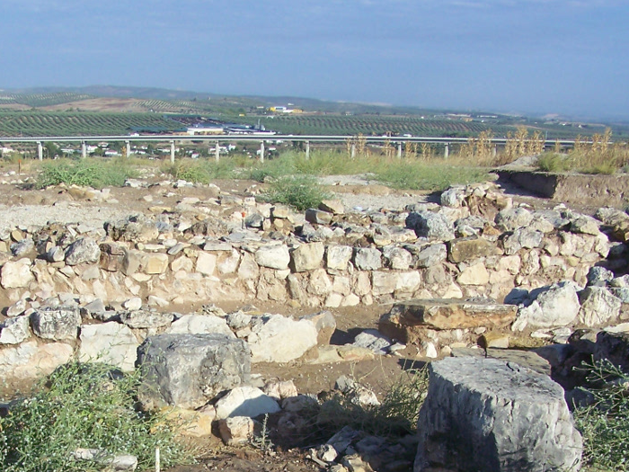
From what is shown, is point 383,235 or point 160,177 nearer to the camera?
point 383,235

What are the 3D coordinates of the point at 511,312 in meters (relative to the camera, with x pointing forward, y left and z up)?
(5.84, -1.68, -0.65)

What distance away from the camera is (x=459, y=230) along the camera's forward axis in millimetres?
7746

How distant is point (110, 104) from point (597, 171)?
5913 centimetres

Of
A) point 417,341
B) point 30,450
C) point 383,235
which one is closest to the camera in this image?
point 30,450

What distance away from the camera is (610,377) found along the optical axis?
4.30m

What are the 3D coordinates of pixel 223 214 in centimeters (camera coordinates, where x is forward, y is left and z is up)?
(904, 121, 29)

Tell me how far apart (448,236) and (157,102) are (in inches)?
2821

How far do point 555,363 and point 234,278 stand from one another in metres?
3.06

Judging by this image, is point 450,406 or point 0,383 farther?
point 0,383

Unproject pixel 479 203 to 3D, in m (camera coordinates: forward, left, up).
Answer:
(10.56, -2.54, 0.50)

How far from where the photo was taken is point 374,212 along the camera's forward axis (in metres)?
8.96

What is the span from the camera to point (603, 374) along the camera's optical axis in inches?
176

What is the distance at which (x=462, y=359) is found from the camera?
3565 mm

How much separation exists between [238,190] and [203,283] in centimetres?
554

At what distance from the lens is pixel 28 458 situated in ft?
9.49

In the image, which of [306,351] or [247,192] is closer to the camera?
[306,351]

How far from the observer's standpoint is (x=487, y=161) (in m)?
16.9

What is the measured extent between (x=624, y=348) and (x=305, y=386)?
216cm

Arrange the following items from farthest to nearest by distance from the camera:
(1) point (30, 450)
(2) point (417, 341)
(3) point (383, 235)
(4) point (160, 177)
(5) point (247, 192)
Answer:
(4) point (160, 177)
(5) point (247, 192)
(3) point (383, 235)
(2) point (417, 341)
(1) point (30, 450)

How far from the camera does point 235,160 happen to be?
17.1m

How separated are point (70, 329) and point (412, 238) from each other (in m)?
3.96

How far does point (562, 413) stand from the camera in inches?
118
